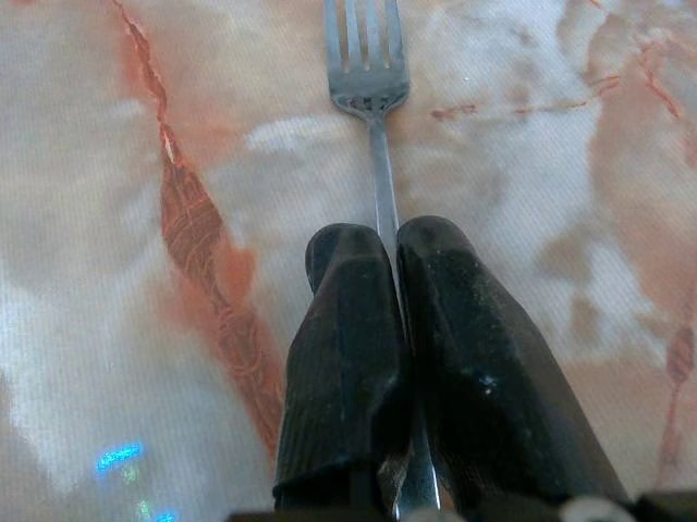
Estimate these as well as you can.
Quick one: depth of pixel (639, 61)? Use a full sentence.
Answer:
From the lens, pixel (639, 61) is about 13.9 centimetres away.
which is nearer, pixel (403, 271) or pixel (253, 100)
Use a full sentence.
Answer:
Of the two, pixel (403, 271) and pixel (253, 100), the one nearest the camera is pixel (403, 271).
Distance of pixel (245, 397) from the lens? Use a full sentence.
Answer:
Pixel (245, 397) is at a depth of 9.8 centimetres.
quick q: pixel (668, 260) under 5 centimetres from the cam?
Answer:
No.
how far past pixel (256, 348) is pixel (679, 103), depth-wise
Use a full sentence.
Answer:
The offset in depth of pixel (679, 103) relative to pixel (256, 348) is 2.7 centimetres.
